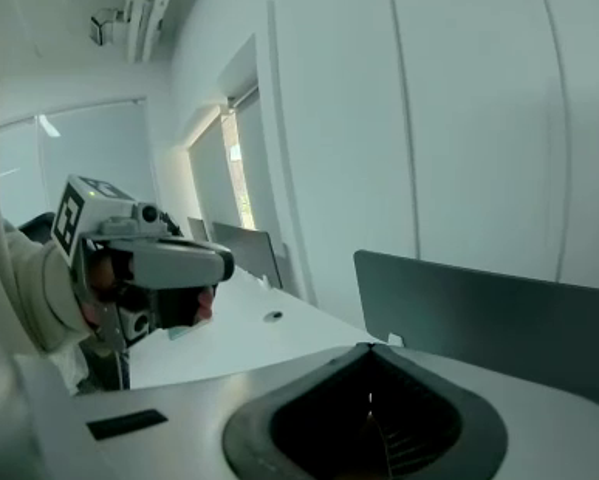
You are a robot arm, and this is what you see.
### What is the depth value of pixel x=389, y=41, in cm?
38.7 cm.

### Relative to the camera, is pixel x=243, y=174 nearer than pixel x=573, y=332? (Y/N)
N.

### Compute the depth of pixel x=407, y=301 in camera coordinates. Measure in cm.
41.5 cm.

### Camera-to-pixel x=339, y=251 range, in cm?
73.1 cm.

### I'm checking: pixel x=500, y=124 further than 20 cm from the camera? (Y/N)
Y.

